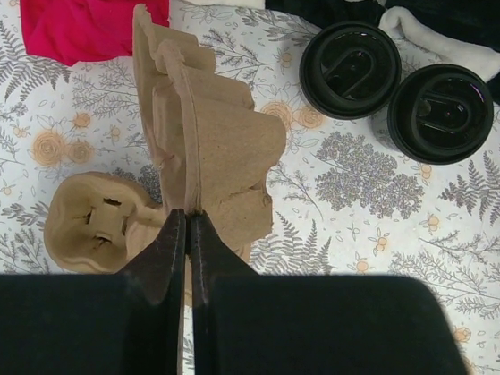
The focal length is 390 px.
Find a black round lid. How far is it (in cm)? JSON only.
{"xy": [350, 72], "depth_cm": 33.8}
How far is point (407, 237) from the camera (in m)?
0.437
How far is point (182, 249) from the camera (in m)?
0.104
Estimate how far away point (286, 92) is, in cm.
44.7
